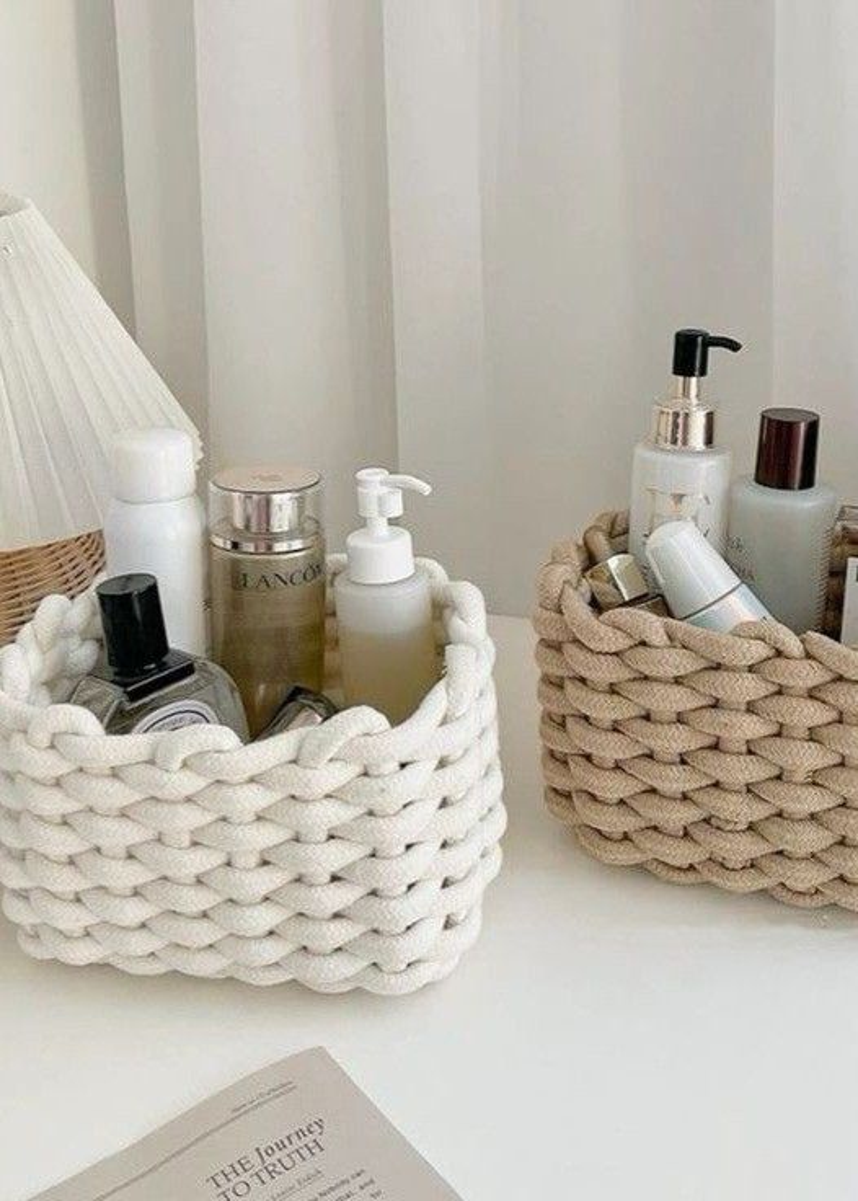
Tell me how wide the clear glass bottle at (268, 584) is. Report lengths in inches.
2
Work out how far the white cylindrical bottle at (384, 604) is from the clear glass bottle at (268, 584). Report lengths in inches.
2
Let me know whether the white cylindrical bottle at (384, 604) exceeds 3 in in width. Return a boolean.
false
